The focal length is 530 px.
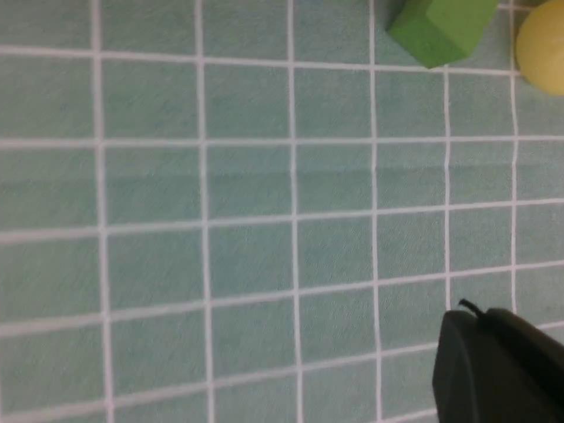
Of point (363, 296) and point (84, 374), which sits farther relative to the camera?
point (363, 296)

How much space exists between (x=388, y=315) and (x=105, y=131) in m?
0.18

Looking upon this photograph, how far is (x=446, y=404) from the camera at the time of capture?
106mm

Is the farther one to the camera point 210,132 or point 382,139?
point 382,139

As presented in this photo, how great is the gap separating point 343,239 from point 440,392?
0.18 metres

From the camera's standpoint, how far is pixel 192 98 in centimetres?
26.1

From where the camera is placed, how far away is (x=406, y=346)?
306 mm

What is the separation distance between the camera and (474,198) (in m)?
0.32

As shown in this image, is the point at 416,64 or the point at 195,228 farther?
the point at 416,64

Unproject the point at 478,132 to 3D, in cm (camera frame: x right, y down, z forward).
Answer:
(11.7, -4.7, 32.2)

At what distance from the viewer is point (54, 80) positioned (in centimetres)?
23.9

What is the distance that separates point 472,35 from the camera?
279 mm

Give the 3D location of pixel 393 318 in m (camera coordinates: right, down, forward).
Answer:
(0.063, 0.061, 0.303)

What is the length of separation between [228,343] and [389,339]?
9.4 centimetres

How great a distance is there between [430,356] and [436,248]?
0.06 meters

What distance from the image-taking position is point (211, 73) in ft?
0.87

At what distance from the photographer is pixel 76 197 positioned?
24.2 cm

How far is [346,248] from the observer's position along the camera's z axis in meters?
0.29

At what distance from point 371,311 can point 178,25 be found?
0.18m

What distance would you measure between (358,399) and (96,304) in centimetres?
15.1

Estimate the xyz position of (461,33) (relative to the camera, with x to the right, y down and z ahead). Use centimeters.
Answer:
(9.2, -9.1, 27.7)
